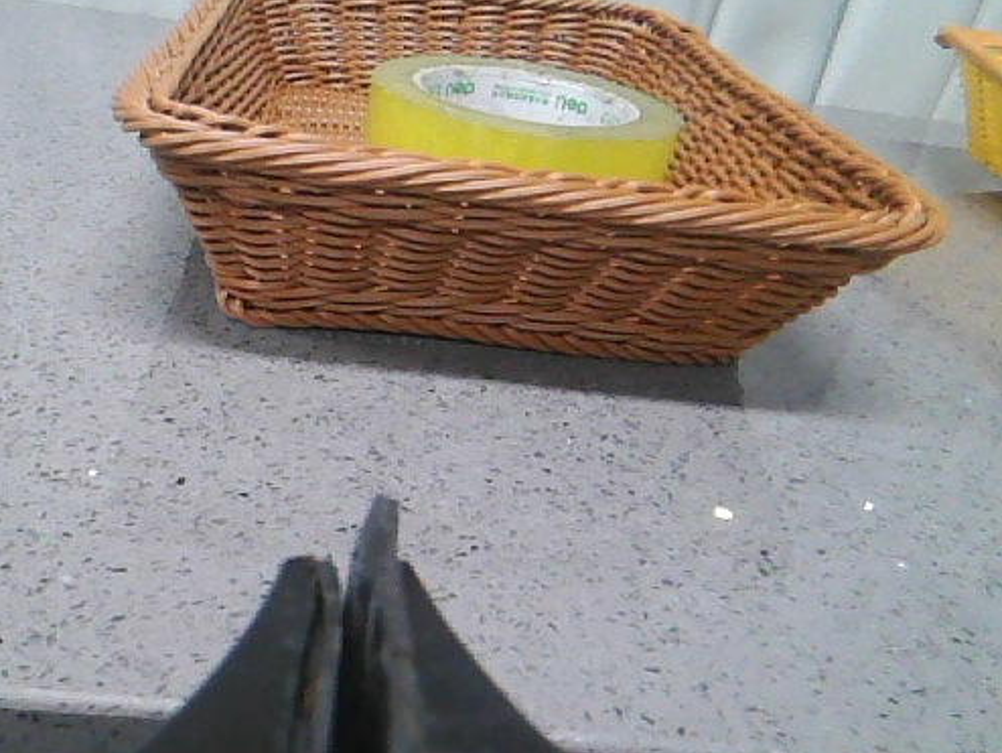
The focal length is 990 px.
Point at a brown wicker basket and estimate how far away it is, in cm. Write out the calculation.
Location: (329, 230)
Opposite edges: (129, 131), (935, 206)
Span in the image = sqrt((935 - 129)**2 + (206 - 131)**2) = 809 px
Physical span ~ 22.9 cm
Depth = focal length * physical span / span in the image = 990 * 22.9 / 809 = 28.0 cm
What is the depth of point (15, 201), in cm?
38.4
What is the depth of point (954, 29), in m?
0.598
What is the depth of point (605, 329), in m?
0.313
